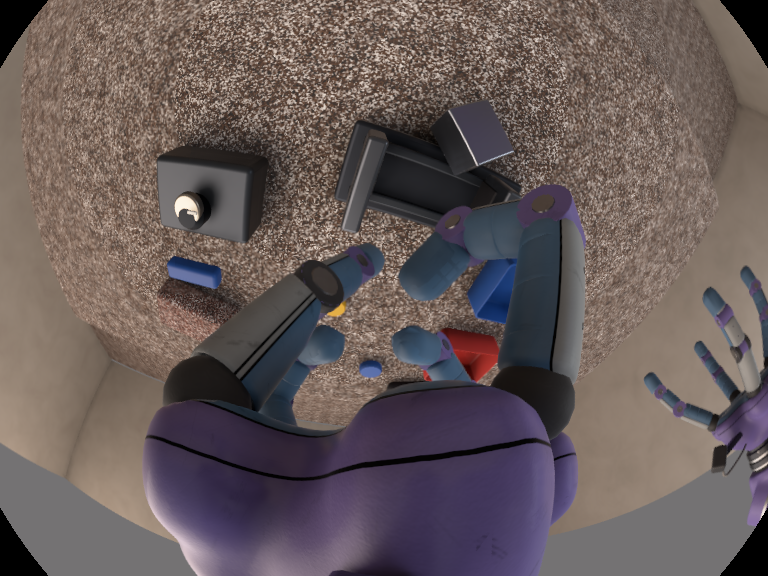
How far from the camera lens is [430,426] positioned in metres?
0.028

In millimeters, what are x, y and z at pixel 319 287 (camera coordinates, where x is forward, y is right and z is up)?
(96, -24, 0)

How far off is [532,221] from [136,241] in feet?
1.826

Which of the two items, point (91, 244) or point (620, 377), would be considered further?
point (620, 377)

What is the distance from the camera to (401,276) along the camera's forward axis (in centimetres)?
11.5

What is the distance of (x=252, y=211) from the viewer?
27.8 centimetres

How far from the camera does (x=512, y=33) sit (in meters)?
0.182

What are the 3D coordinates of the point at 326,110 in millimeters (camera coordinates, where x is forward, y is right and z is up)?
(251, -65, 201)

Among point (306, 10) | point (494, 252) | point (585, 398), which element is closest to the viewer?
point (494, 252)

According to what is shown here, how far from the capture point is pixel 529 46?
0.625 ft

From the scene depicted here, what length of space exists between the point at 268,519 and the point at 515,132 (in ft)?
1.256

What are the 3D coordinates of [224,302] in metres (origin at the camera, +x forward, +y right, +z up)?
(0.416, -0.284, -0.026)

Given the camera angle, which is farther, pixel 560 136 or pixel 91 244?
pixel 91 244

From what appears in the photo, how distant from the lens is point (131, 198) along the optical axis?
277 mm

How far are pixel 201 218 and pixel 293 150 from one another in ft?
0.439

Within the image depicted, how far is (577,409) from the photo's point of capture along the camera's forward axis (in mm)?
2059

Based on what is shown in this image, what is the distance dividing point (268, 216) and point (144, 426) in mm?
3218

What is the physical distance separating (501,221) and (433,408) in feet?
0.254

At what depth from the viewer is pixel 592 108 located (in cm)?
23.0

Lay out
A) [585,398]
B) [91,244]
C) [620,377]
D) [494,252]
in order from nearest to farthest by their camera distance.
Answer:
[494,252] → [91,244] → [620,377] → [585,398]

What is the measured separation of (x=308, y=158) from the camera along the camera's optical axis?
287 mm

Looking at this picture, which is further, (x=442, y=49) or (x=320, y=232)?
(x=320, y=232)

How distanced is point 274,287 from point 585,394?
10.040 feet
